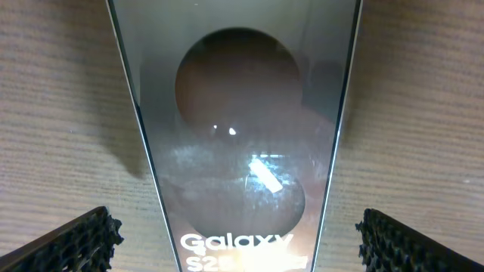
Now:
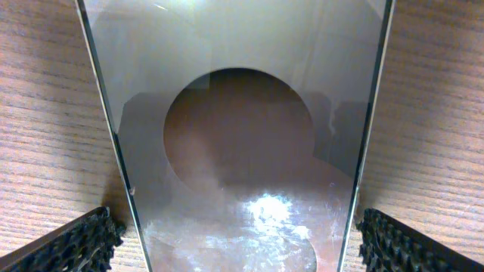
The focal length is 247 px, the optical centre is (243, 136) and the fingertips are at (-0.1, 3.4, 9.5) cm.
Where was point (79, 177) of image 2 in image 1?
[100, 131]
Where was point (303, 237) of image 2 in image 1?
[294, 177]
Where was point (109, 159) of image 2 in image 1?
[126, 114]
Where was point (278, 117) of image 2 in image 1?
[271, 73]
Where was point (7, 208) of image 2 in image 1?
[38, 160]
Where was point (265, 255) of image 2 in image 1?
[261, 194]
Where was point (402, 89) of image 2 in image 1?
[376, 48]
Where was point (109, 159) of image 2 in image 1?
[126, 115]
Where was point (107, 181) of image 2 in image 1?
[125, 134]
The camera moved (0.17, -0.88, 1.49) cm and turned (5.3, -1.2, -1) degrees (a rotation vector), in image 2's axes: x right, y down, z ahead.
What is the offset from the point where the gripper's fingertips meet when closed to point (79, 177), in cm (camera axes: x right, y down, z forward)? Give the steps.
Match in image 1: (100, 131)
Lens distortion: small
Corrected for the turn = (100, 131) rotated by (-5.3, 1.2, 1) degrees = (106, 151)
Disparity in x = 106 − 79 = 27 px
Pixels from centre = 106 − 243 = -137 px
Depth = (focal length × move right − pixels from centre × move ahead) / disparity = (247 × 0.17 − (-137) × 1.49) / 27 = (41.99 − (-204.13)) / 27 = 246.12 / 27 = 9.1 cm
Right of the camera ≈ -6.2 cm
Down from the camera ≈ 1.6 cm
Offset = (right, down, depth) − fingertips = (-6.2, 1.6, 9.1) − (-0.1, 3.4, 9.5) = (-6.1, -1.8, -0.4) cm
Would closing now pinch that exact spot? no
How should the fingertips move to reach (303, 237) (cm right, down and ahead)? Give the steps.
Match in image 1: (294, 177)
Lens distortion: small
Corrected for the turn = (294, 177) rotated by (-5.3, 1.2, 1) degrees = (300, 202)
Disparity in y = 202 − 237 = -35 px
Pixels from centre = 202 − 136 = 66 px
Depth = (focal length × move down − pixels from centre × move ahead) / disparity = (247 × (-0.88) − 66 × 1.49) / (-35) = (-217.36 − 98.34) / (-35) = -315.7 / (-35) = 9.0 cm
Right of the camera = (x − centre x) × depth / focal length = (303 − 243) × 9.0 / 247 = 2.2 cm
Down from the camera = (y − centre y) × depth / focal length = (237 − 136) × 9.0 / 247 = 3.7 cm
Offset = (right, down, depth) − fingertips = (2.2, 3.7, 9.0) − (-0.1, 3.4, 9.5) = (2.3, 0.3, -0.5) cm
Would closing now pinch that exact spot? maybe
